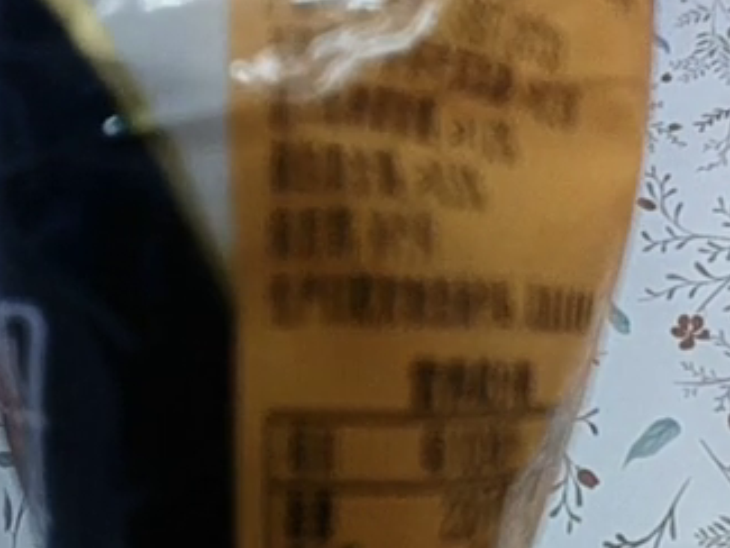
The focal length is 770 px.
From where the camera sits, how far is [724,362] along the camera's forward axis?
1.052 ft

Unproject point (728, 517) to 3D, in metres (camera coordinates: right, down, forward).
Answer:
(0.151, 0.095, 0.279)

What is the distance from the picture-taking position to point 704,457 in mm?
298

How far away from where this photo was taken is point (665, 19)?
1.536ft

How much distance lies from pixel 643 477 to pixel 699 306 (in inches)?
3.52

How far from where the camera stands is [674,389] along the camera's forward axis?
32.1 centimetres

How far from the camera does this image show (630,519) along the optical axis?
292 millimetres

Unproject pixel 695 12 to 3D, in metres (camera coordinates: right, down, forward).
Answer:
(0.224, -0.176, 0.466)

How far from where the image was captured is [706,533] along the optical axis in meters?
0.279

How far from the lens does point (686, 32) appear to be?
1.497 ft

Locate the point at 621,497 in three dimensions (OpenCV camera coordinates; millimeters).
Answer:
(109, 90, 300)

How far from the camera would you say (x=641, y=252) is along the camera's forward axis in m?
0.369

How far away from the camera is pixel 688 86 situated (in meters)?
0.426
